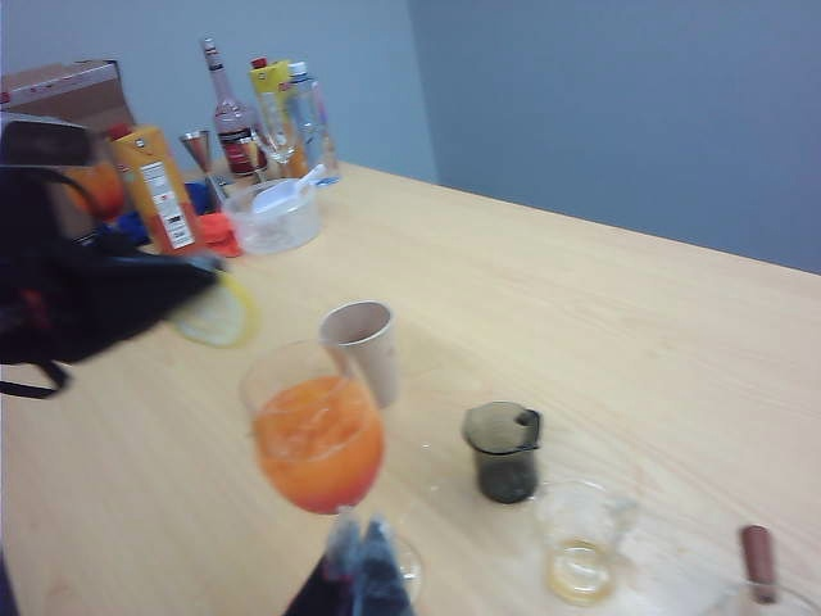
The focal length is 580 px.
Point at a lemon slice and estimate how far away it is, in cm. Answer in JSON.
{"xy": [221, 317], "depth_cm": 30.9}
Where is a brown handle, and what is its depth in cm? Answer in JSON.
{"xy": [757, 542], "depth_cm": 36.2}
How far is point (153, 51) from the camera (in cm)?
177.4
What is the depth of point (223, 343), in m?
0.312
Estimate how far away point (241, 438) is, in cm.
59.4
